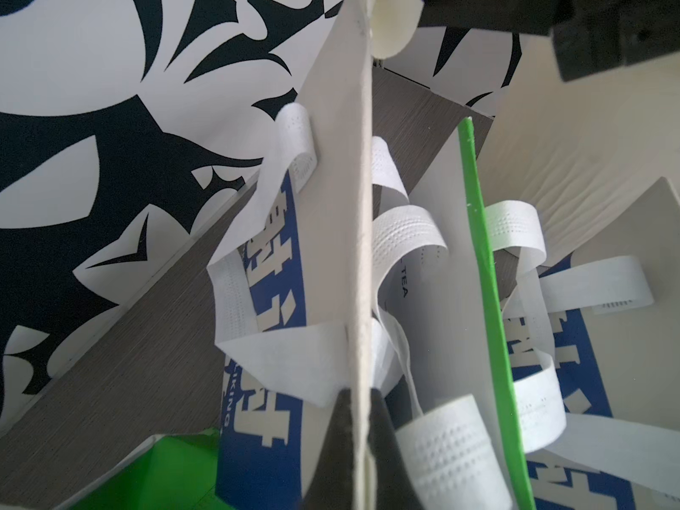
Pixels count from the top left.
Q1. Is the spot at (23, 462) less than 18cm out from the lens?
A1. No

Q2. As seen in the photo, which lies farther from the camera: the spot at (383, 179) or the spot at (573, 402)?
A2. The spot at (573, 402)

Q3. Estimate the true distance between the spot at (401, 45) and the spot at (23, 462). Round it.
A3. About 50cm

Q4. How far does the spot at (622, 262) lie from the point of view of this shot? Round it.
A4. About 16cm

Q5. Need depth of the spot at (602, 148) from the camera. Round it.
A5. About 24cm

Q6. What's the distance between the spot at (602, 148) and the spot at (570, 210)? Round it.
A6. About 8cm

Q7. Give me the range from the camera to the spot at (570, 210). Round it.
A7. About 30cm

